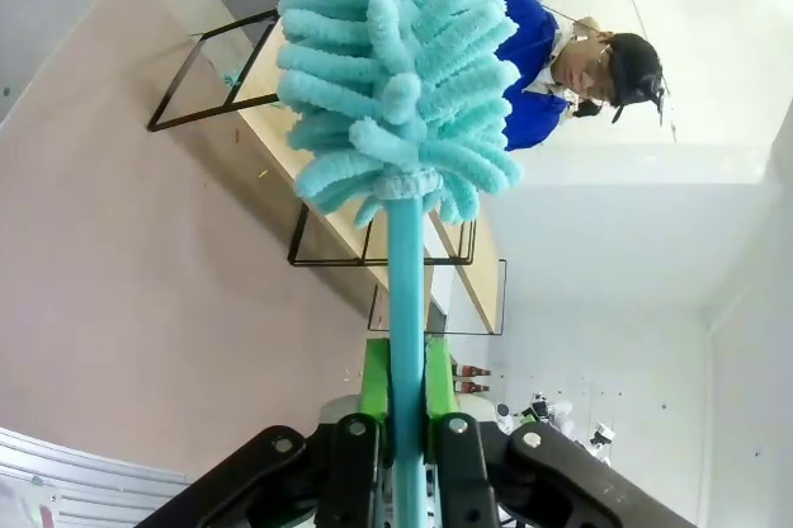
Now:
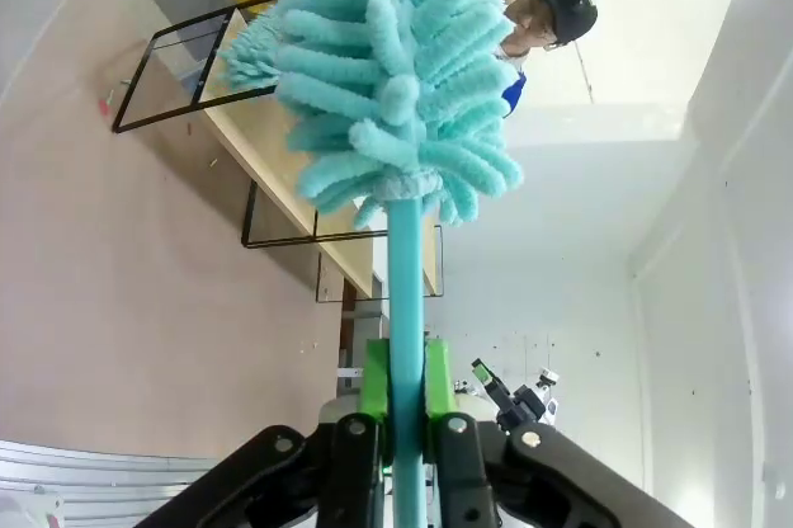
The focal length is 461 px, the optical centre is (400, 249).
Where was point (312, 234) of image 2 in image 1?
[361, 256]
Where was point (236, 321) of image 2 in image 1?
[273, 341]
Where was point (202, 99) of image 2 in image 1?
[236, 100]
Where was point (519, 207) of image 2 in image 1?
[595, 249]
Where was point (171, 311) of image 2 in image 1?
[198, 322]
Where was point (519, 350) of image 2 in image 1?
[584, 398]
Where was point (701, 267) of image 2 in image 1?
[775, 321]
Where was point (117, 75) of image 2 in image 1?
[159, 74]
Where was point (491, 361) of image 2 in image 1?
[555, 405]
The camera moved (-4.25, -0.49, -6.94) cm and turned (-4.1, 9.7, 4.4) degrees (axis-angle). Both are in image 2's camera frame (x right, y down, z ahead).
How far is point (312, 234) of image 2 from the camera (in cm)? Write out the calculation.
In image 1: (361, 256)
Lens distortion: small
Without the rotation = (361, 256) rotated by (4.1, -9.7, -4.4) degrees = (280, 229)
Shift in x = 280 - 312 = -32 px
Pixels from centre = 280 - 400 = -120 px
Depth = (focal length * move right - pixels from centre * move ahead) / shift = (461 * (-4.25) - (-120) * (-6.94)) / (-32) = (-1959.25 - 832.8) / (-32) = -2792.05 / (-32) = 87.3 cm
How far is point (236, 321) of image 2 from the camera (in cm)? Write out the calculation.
In image 1: (273, 341)
Lens distortion: too large to triangulate
Depth by eye ≈ 86.6 cm
